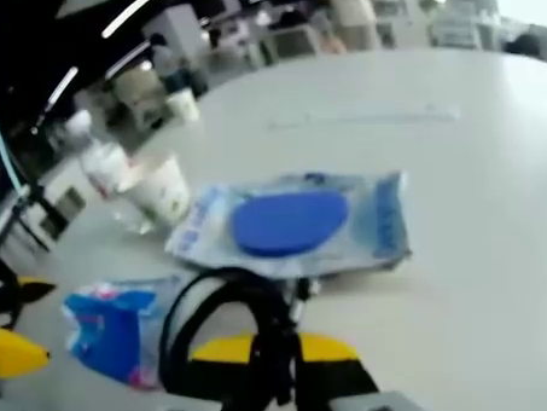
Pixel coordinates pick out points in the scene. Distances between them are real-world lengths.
[request] how far is it pixel (430,235) to pixel (397,351)
[reply] 3.7 inches or so.
[request] I'm trying to figure out how much farther back pixel (364,179) is than pixel (395,371). Any idea?
[reply] That's about 4.5 inches.
[request] Is pixel (465,232) farther from the camera than pixel (271,132)? Write 1 for yes and 0 for no.
[reply] 0
